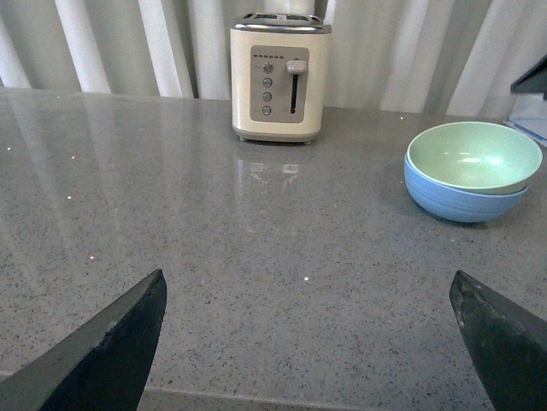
The estimated depth of the spot at (27, 219) from the camera is 371 mm.
Comparing how far the spot at (135, 145) and the spot at (241, 366) are from the camera, the farther is the spot at (135, 145).
Relative to the camera, the spot at (231, 312) sits at a depth of 274 mm.
In this image, the depth of the spot at (495, 271) is roughly 328 mm.
Seen from the camera, the spot at (469, 230) lies further off than the spot at (71, 398) by about 321 mm.
The straight-line distance between the spot at (231, 312) and the spot at (469, 230) is 283 mm.
